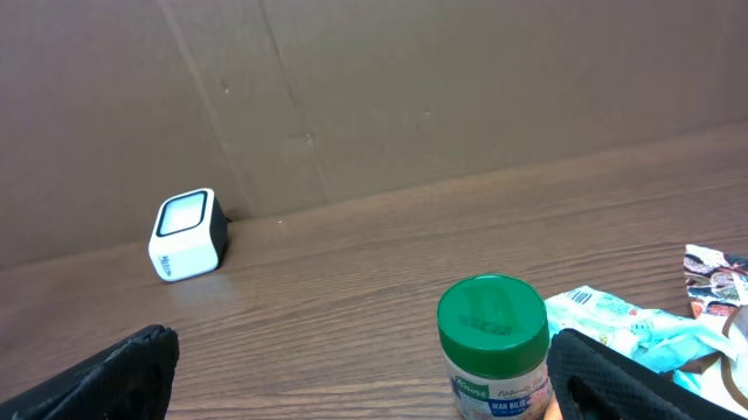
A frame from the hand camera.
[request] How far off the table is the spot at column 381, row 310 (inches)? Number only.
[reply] 0
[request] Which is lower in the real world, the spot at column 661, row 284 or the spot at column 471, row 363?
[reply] spot at column 661, row 284
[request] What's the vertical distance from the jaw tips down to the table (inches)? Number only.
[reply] 7
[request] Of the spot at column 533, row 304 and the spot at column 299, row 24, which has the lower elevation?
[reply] spot at column 533, row 304
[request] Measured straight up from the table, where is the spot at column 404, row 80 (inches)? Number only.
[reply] 7
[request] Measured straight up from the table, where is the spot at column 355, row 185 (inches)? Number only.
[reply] 1
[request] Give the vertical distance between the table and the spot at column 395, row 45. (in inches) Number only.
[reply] 9
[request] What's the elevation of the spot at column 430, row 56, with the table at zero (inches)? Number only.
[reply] 8
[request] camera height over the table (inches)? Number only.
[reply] 10
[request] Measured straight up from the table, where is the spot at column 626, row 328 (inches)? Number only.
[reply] 2
